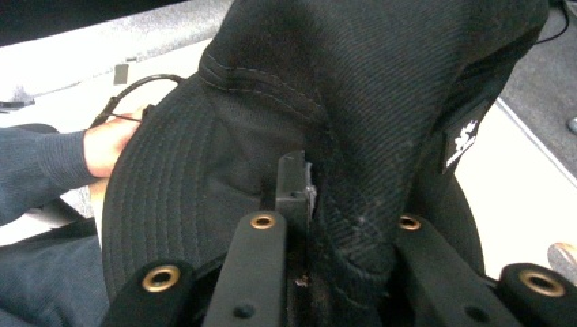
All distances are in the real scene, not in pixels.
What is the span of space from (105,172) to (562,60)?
1727 millimetres

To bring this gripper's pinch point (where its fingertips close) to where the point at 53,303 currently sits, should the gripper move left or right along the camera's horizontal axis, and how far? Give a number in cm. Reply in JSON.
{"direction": "left", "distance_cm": 30.3}

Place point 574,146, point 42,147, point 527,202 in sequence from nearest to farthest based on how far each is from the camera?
point 42,147, point 527,202, point 574,146

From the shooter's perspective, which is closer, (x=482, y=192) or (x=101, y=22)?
(x=482, y=192)

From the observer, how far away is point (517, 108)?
1.162m

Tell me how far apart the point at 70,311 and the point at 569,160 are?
1464mm

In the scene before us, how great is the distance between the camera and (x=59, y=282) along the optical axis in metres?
0.379

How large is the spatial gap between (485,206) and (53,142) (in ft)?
1.854

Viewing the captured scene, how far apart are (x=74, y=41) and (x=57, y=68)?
0.494 feet

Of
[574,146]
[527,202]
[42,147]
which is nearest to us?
[42,147]

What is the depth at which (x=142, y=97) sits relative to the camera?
462mm

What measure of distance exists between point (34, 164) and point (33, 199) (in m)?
0.048

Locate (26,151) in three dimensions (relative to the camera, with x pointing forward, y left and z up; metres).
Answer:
(0.334, 0.297, 0.013)

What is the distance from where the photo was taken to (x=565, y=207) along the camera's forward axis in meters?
0.420

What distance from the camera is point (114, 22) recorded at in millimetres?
1283

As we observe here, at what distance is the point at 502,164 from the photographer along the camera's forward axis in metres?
0.449

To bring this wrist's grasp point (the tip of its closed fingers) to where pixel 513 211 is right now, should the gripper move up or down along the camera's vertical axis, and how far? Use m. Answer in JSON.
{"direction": "down", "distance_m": 0.062}

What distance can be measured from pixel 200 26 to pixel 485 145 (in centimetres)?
120.6

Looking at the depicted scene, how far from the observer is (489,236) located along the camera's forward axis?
400 mm

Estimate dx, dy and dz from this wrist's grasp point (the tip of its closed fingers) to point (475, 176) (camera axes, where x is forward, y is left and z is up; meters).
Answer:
(0.327, -0.271, -0.013)

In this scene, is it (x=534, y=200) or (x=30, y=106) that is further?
(x=30, y=106)

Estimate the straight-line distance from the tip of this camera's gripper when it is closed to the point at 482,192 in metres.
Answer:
0.420

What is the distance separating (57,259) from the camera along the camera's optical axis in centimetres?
39.8

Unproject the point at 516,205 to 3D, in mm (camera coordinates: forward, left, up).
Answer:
(420, -327, -60)

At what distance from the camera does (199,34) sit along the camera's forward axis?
49.42 inches

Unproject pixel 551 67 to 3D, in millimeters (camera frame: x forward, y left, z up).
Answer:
(1246, -1118, 405)
